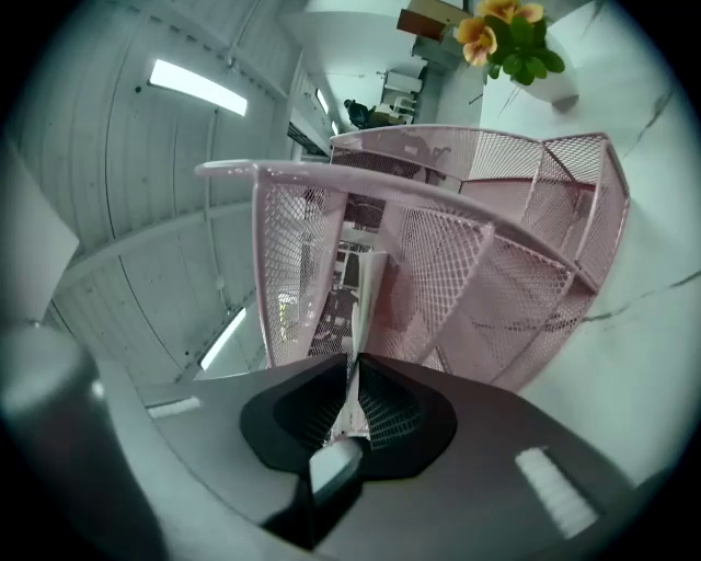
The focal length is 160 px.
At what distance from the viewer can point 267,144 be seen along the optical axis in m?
2.394

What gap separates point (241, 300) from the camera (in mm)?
2935

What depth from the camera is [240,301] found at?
2.907m

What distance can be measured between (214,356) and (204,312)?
0.663m

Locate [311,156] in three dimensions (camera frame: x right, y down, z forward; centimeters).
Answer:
(-181.4, -536.3, 644.8)

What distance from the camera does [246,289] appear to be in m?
3.089

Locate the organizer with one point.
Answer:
(492, 273)

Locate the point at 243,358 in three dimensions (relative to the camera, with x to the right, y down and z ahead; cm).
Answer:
(-250.5, 195.5, 319.8)

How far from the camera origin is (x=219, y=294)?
2.265m

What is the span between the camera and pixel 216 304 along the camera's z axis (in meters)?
2.208

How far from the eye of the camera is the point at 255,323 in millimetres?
3646

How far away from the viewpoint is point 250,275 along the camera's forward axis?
311.2 centimetres

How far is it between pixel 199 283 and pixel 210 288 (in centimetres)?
25.2
